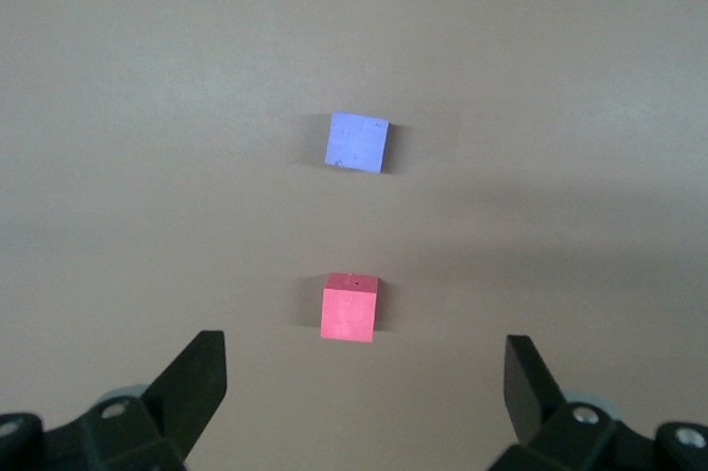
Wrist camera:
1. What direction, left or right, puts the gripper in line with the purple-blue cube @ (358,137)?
left
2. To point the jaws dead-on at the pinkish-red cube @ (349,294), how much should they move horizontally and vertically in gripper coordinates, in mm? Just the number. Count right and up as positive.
(-42, -96)
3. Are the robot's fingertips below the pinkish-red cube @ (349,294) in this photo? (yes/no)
Yes.
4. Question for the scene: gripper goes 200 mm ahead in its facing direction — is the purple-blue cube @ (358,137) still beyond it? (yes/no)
Yes.
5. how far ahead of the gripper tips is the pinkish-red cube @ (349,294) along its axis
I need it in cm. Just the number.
36.4
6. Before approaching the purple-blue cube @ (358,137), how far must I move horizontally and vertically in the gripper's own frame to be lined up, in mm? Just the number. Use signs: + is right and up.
(-31, 80)
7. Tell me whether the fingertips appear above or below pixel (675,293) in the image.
Below.
